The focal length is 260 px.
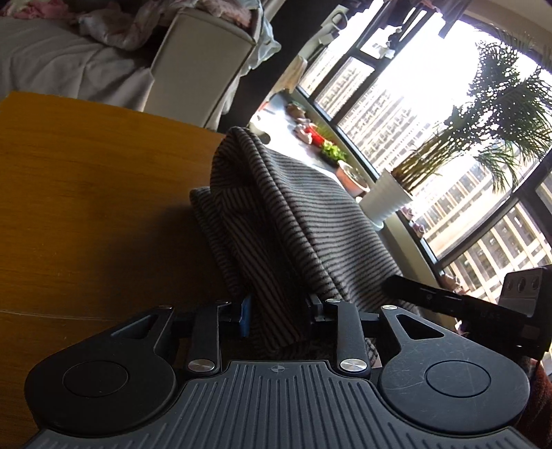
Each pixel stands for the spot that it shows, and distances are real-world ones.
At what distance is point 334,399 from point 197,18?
2.419 feet

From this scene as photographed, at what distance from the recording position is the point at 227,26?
51.9 cm

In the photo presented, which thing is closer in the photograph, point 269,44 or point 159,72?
point 159,72

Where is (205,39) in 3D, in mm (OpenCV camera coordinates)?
(-182, -487, 517)

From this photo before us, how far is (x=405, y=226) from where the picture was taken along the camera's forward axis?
6.318 feet

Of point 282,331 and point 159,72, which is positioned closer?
point 282,331

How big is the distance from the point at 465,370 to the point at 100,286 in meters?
0.181

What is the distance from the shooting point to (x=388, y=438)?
0.117ft

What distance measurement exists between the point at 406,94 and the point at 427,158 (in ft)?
3.295

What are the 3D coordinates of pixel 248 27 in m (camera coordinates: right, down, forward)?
(-0.082, -0.600, 0.596)

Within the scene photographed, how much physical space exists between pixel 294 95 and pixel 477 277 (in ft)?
10.517

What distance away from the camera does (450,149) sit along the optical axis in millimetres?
1492

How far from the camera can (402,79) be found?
6.976ft

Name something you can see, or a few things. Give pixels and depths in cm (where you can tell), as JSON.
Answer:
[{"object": "potted palm", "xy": [424, 158], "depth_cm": 161.4}, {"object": "window", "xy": [397, 104]}]

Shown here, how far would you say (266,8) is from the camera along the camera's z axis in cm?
76.3

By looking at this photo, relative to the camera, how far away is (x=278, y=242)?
0.140m

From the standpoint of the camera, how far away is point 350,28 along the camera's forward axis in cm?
274.7

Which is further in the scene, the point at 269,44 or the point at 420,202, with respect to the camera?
the point at 420,202
